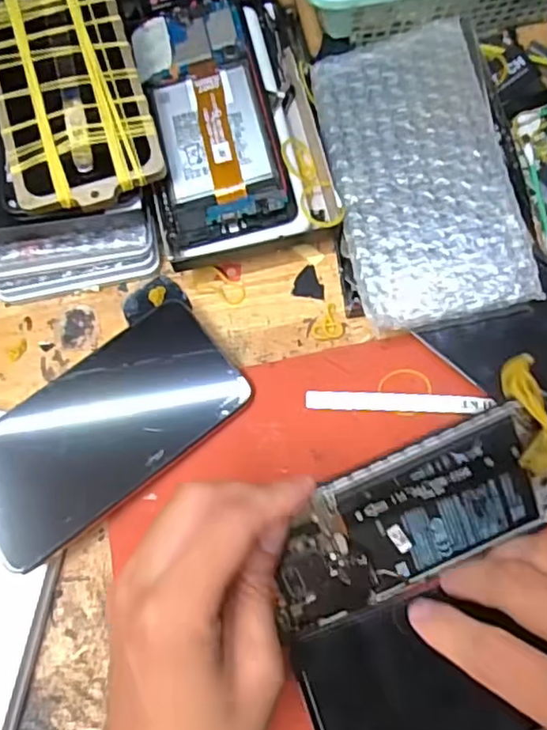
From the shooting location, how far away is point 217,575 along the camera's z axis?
0.239 m

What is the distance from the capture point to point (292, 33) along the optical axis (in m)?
0.401

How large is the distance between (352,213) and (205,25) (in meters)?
0.152

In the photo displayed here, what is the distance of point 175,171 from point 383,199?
118 millimetres

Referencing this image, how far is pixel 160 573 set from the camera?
0.787ft

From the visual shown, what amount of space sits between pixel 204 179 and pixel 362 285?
10.7 cm

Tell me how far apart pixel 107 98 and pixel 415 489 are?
259 mm

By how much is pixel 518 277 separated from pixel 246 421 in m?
0.160

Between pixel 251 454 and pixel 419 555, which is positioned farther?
pixel 251 454

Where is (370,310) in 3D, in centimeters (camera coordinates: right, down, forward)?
(5.2, -2.9, 33.2)

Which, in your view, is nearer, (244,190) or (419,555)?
(419,555)

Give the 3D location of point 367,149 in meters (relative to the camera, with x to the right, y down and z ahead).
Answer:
(0.054, -0.123, 0.354)

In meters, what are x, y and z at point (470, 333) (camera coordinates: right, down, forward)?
(0.105, -0.017, 0.331)

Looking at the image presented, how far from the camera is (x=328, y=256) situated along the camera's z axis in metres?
0.370

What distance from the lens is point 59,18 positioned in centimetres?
34.5

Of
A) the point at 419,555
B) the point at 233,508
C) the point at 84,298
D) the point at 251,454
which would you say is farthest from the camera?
the point at 84,298

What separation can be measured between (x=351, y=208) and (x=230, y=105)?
93 millimetres

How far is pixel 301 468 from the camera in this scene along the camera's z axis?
333 mm

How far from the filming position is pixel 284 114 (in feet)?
1.206

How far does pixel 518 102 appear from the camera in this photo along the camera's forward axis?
379 millimetres

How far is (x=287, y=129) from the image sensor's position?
36.5cm

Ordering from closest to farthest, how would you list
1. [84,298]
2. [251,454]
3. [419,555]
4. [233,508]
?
[233,508], [419,555], [251,454], [84,298]
